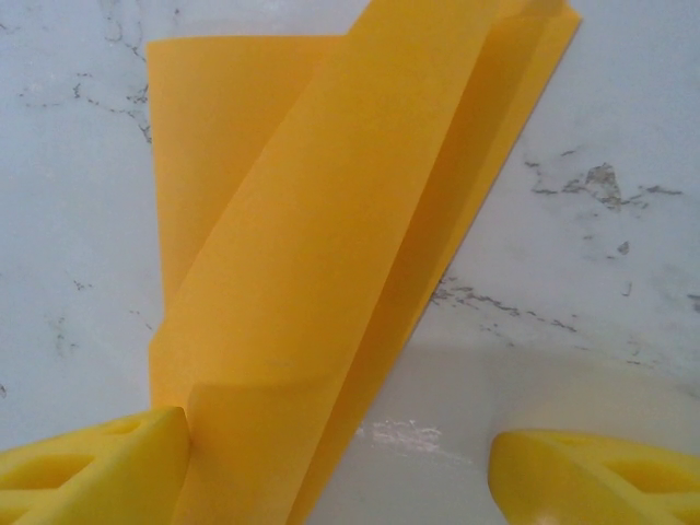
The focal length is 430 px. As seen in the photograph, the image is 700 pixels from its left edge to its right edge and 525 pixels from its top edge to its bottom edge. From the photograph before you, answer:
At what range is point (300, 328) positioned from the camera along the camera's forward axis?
8.9 cm

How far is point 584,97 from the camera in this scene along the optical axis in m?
0.071

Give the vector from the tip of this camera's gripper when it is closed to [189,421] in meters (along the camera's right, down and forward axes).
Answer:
(-0.038, 0.000, 0.007)

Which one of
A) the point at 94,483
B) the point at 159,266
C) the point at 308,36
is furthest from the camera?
the point at 159,266

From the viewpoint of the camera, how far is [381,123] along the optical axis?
77 millimetres

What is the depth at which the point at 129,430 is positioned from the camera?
0.080m

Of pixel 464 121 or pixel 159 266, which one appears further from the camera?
pixel 159 266

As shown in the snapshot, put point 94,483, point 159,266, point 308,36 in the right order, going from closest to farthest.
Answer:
1. point 94,483
2. point 308,36
3. point 159,266

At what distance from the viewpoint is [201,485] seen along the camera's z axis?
0.102 m

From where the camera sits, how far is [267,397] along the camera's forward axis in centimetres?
9.4

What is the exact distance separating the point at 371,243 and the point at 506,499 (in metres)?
0.059

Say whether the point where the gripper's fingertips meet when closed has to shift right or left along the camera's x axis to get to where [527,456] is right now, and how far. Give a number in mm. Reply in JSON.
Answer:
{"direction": "right", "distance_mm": 34}

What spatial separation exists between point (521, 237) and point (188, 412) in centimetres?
8.3

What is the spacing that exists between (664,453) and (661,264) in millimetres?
31

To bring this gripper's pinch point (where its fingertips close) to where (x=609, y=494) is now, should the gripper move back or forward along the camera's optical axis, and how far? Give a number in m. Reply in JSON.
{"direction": "back", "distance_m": 0.033}

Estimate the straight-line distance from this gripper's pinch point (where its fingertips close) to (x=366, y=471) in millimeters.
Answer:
14

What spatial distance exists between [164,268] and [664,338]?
106mm

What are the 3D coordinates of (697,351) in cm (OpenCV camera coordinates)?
(6.0, 1.5, 7.3)

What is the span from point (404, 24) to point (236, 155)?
43 mm

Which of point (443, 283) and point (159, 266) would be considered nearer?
point (443, 283)

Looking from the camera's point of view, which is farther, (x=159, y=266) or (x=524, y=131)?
(x=159, y=266)

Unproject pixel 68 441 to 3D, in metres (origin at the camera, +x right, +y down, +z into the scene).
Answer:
(-0.049, 0.030, 0.074)

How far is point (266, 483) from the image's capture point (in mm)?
100

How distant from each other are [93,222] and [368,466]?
0.092 metres

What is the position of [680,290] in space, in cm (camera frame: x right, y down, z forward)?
(5.6, 0.4, 7.2)

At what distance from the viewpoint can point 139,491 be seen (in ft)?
0.240

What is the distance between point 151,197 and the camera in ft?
0.339
